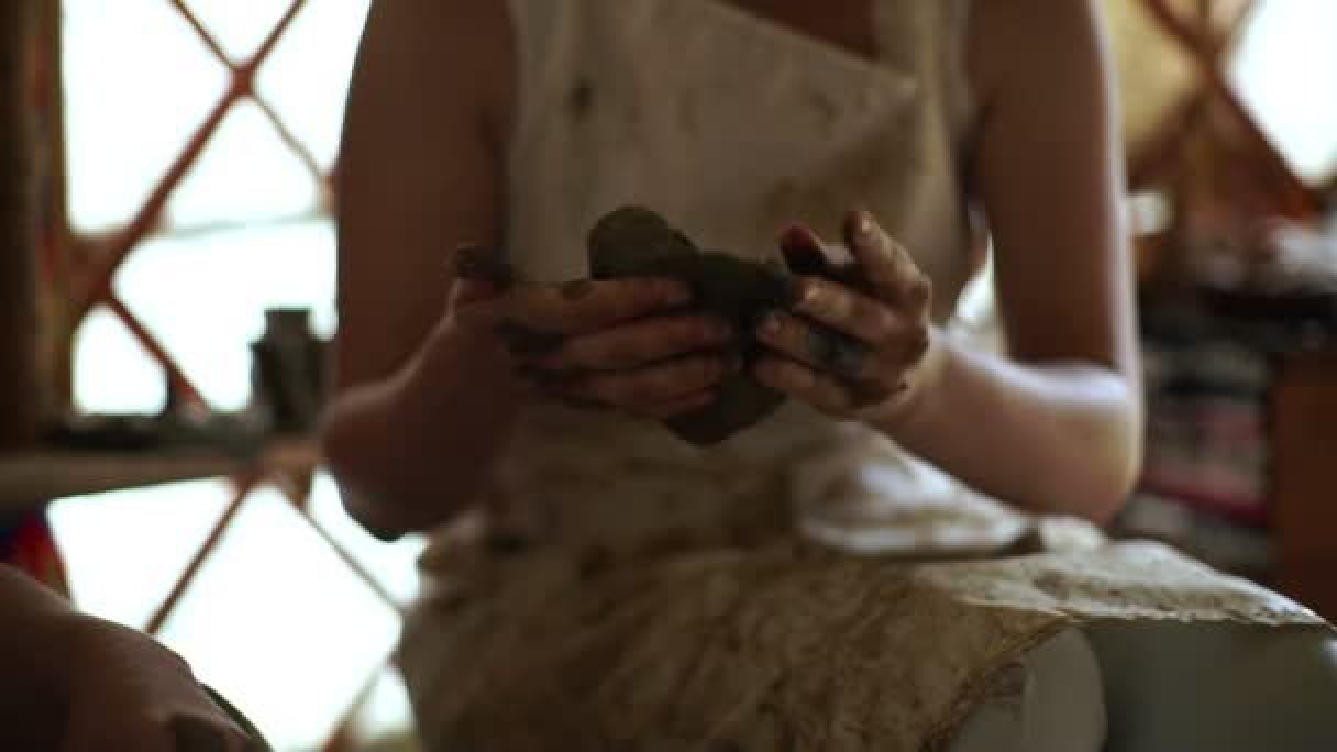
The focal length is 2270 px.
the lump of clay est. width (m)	0.094
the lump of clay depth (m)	1.110
